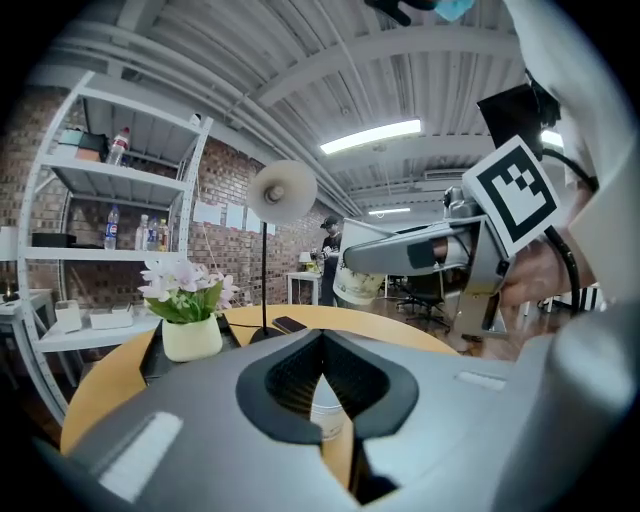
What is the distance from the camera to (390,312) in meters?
2.603

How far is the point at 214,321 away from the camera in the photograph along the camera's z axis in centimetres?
26.1

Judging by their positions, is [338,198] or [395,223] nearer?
[338,198]

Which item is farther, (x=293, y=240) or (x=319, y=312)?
(x=293, y=240)

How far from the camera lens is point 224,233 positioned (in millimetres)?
1476

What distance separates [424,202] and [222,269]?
5080 millimetres

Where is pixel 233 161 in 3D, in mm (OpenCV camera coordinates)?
(-1012, -1130, 1496)

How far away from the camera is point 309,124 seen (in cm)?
178.4

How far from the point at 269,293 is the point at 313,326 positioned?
1.660 meters

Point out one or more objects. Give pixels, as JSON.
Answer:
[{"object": "table cup", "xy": [327, 413]}]

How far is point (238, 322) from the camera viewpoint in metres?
0.534

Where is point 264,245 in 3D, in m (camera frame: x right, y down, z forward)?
(-0.162, -0.030, 0.441)

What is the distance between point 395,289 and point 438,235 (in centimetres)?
490.8

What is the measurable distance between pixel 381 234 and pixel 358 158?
9.197 ft

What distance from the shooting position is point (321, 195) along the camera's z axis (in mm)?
3337

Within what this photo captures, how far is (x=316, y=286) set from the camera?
7.120 ft

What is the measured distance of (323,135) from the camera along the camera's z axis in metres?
2.002
